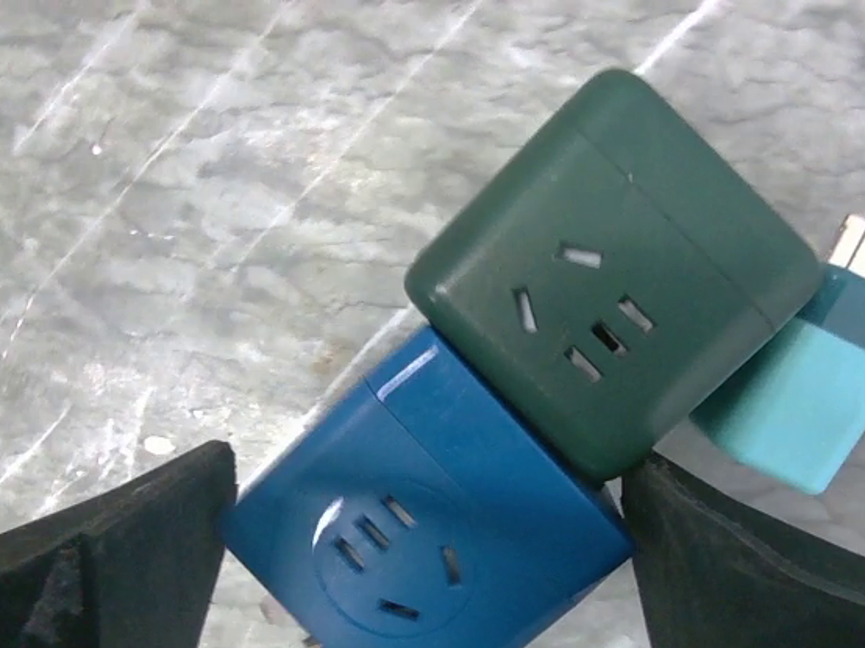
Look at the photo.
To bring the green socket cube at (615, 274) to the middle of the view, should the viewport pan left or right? Right.
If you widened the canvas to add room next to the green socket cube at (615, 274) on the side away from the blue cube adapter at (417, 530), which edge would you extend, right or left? Right.
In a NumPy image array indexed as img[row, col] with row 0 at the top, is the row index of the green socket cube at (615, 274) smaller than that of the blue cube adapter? Yes.
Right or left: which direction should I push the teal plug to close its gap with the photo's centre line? Left.
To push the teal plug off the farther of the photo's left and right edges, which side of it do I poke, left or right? Right.
